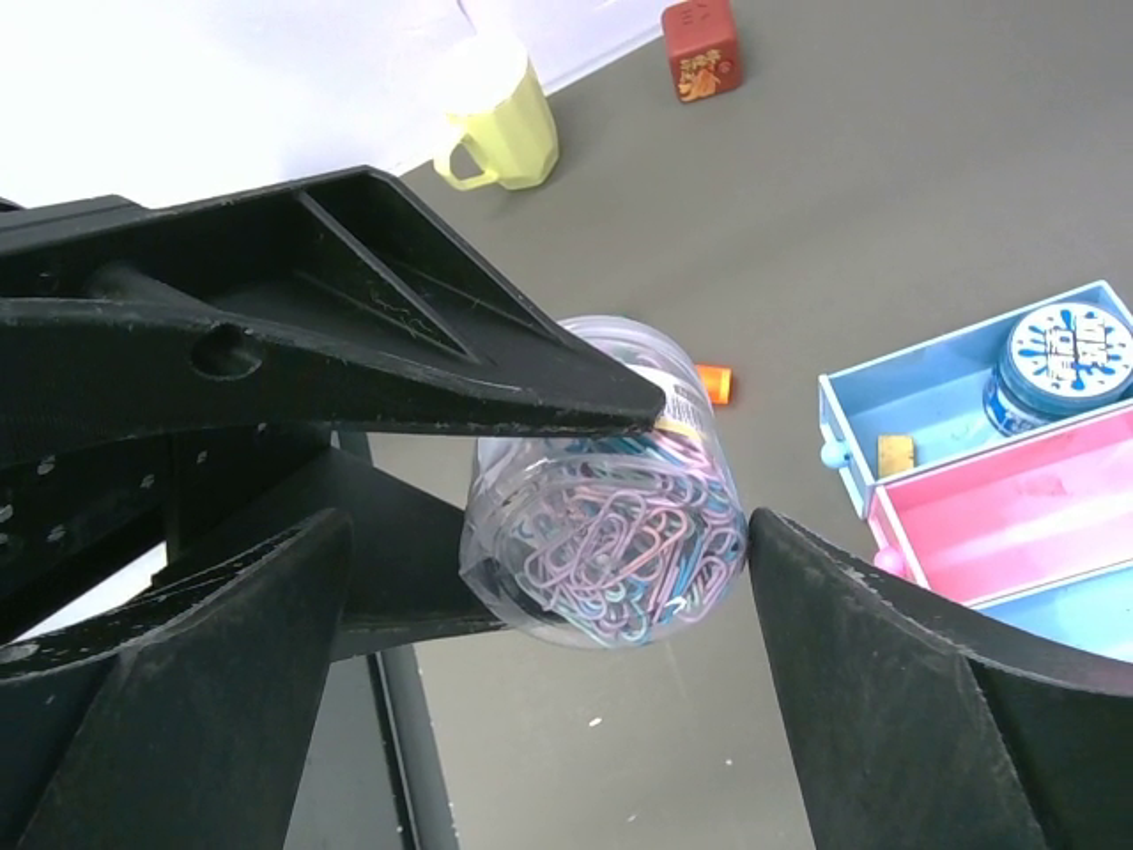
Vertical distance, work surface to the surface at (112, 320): 43cm
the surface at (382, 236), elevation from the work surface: 38cm
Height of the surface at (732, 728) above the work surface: 0cm
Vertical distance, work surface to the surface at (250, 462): 37cm
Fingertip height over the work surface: 35cm
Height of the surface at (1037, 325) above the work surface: 7cm
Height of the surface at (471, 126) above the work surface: 10cm
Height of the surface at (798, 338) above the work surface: 0cm
